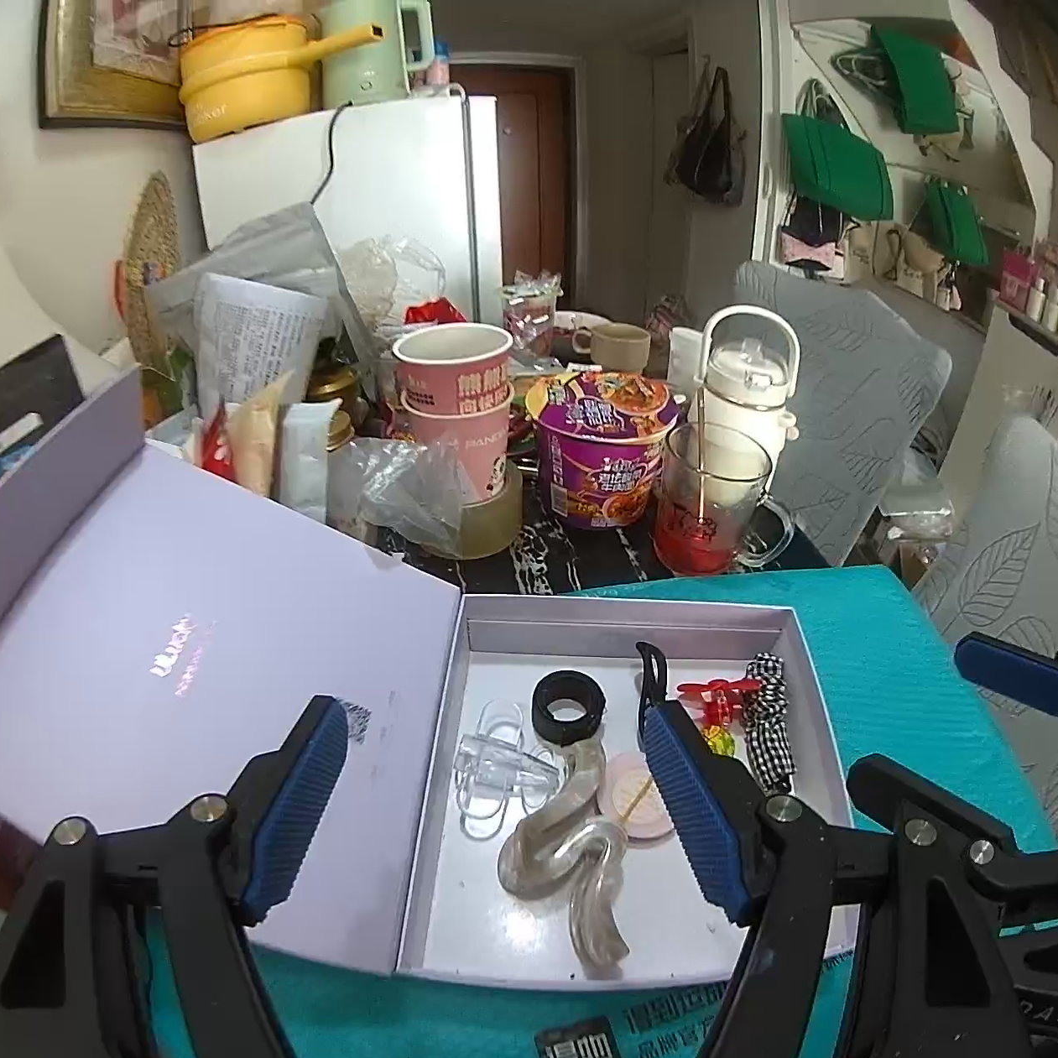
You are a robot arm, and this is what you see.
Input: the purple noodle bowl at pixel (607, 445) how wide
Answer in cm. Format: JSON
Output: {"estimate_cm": 10.9}
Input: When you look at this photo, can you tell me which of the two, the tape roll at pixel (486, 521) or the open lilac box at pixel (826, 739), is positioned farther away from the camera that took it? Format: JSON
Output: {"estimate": "tape roll"}
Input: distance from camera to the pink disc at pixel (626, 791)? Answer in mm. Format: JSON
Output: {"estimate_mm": 261}
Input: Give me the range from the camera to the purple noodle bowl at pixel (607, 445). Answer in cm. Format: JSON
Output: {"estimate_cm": 39.1}
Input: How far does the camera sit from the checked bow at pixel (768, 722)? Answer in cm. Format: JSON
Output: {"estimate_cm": 27.2}
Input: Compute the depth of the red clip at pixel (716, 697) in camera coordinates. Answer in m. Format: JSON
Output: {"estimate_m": 0.289}
